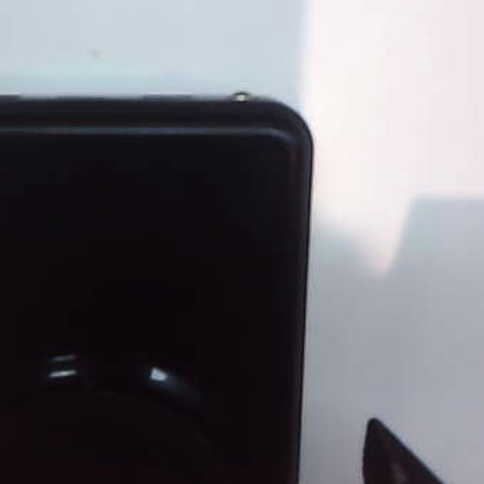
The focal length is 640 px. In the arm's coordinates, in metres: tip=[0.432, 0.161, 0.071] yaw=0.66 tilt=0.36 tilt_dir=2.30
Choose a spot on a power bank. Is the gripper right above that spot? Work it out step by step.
Power bank: pixel (90, 281)
Going straight down, the gripper lands at: (117, 393)
Offset right in the picture ≈ -0.004 m
Offset up in the picture ≈ 0.019 m
Picture right, in the arm's axes = (cos(yaw), sin(yaw)) = (cos(0.66), sin(0.66)) = (0.790, 0.613)
Picture up, in the arm's axes = (-sin(yaw), cos(yaw)) = (-0.613, 0.790)
Move = offset right × picture right + offset up × picture up = -0.004 × (0.790, 0.613) + 0.019 × (-0.613, 0.790) = (-0.015, 0.013) m
Target = tip + move = (0.432, 0.161) + (-0.015, 0.013) = (0.417, 0.174) m
Length of the move = √((-0.015)² + 0.013²) = 0.01985 m
Lined up (within 0.02 m)? 0.01985 < 0.02, so yes
